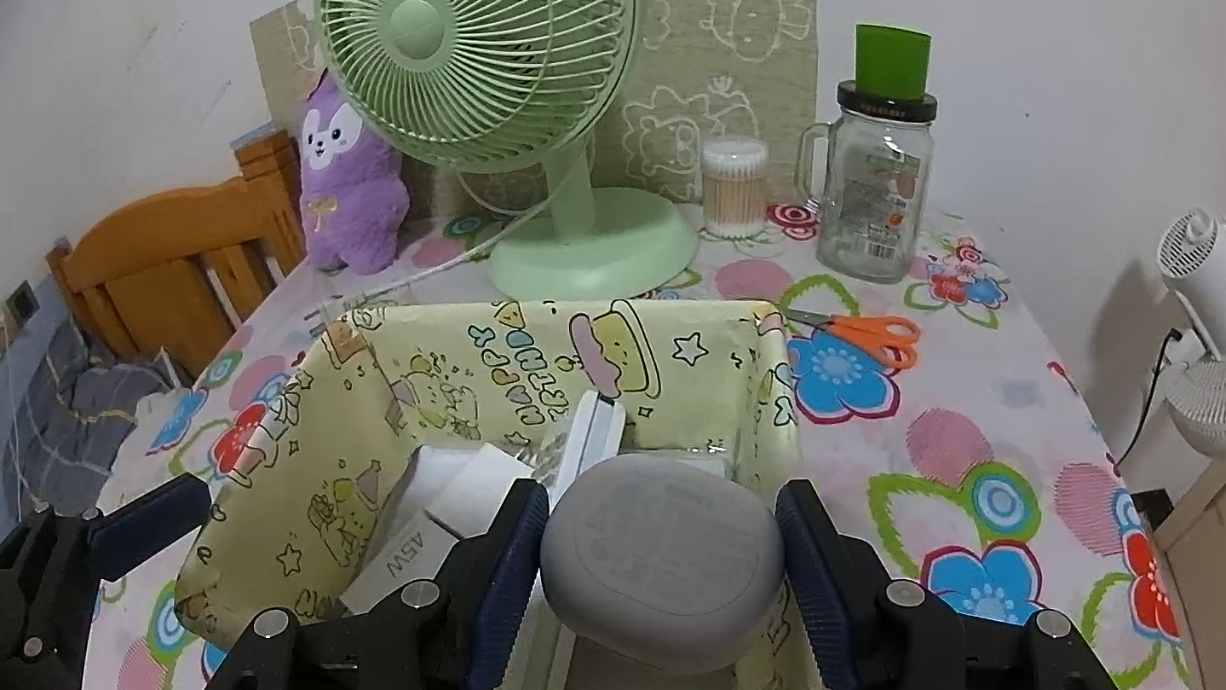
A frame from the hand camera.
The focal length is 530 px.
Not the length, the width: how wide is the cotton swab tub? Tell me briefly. Around 2.0 inches across.
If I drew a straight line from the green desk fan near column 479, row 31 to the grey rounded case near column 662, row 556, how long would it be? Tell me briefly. Somewhere around 9.7 inches.
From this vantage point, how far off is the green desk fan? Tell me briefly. Depth: 8.3 inches.
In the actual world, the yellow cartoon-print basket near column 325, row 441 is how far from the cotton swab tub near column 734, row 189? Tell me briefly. Around 13.5 inches, point to point.
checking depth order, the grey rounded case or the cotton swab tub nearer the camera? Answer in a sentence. That would be the grey rounded case.
